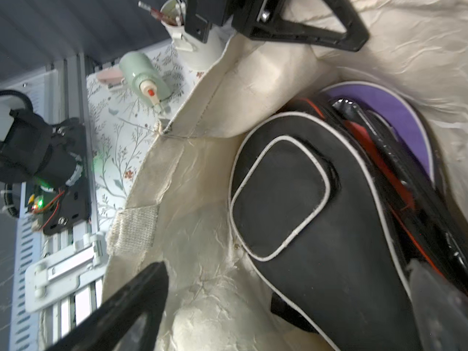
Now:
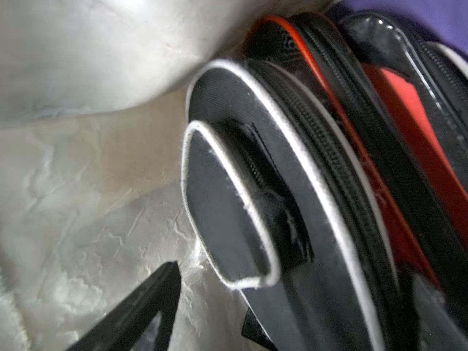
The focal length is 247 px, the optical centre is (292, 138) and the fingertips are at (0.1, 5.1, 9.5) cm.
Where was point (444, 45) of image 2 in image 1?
[372, 111]
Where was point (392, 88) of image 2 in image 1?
[355, 128]
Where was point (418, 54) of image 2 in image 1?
[364, 113]
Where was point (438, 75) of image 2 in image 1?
[373, 121]
